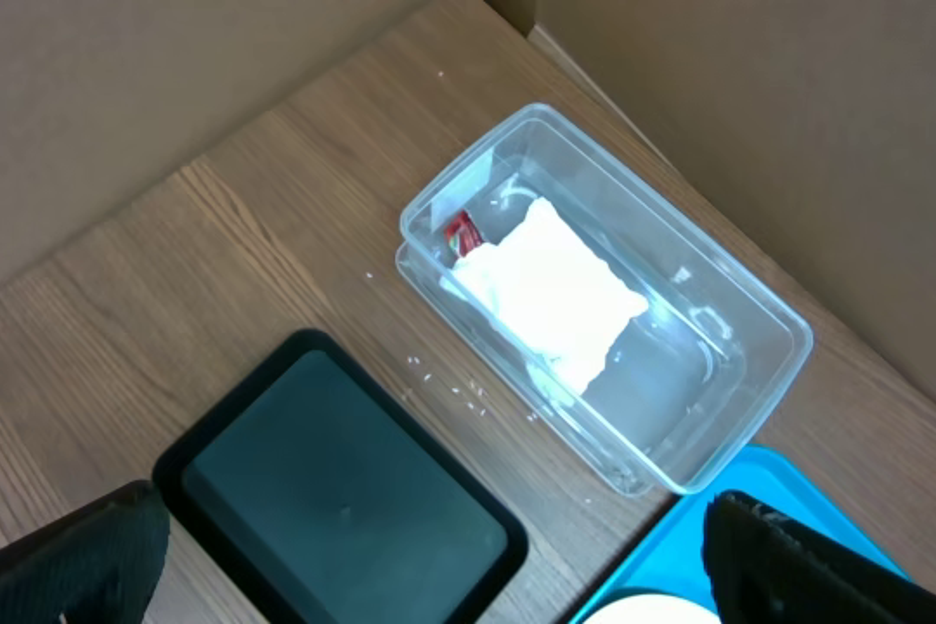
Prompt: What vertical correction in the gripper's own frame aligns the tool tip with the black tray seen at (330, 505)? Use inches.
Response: 11.4 in down

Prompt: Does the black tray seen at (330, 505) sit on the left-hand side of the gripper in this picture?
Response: yes

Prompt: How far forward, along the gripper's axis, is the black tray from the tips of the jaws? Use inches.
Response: 11.4 in

